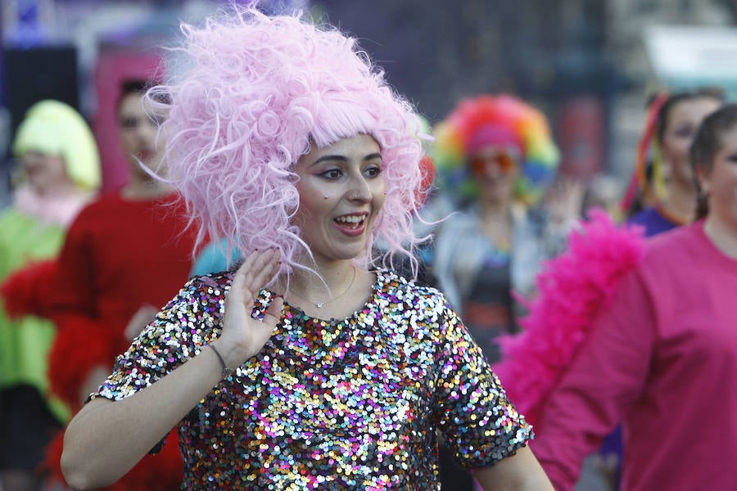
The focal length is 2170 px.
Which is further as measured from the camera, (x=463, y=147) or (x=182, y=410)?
(x=463, y=147)

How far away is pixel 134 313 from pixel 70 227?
0.78m

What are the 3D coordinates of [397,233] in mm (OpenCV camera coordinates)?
(71, -29, 5270)

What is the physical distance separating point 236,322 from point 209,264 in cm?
215

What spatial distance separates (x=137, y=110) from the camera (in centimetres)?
869

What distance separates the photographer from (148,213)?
8.30m

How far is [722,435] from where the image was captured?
607cm

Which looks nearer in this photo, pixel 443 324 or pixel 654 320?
pixel 443 324

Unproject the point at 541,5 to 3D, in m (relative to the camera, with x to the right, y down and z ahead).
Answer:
(5.00, -6.94, 62.72)

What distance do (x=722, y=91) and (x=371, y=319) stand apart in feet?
20.0

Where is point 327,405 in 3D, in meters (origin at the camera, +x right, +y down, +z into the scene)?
(-0.08, 0.33, 4.50)

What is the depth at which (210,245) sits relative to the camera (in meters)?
6.32

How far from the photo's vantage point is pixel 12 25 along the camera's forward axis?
27047 millimetres

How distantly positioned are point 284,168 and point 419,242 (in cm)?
76

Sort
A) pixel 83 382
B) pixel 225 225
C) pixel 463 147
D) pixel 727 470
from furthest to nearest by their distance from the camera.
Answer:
pixel 463 147 → pixel 83 382 → pixel 727 470 → pixel 225 225

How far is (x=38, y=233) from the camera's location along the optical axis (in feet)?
40.2

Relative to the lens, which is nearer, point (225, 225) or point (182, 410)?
point (182, 410)

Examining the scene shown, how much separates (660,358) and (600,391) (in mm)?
204

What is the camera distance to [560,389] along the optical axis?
255 inches

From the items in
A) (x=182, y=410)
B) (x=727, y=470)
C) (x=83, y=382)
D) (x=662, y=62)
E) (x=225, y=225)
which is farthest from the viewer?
(x=662, y=62)

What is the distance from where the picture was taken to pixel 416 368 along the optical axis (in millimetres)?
4687

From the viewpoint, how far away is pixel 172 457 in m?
7.09

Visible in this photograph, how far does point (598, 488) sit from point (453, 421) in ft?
29.9
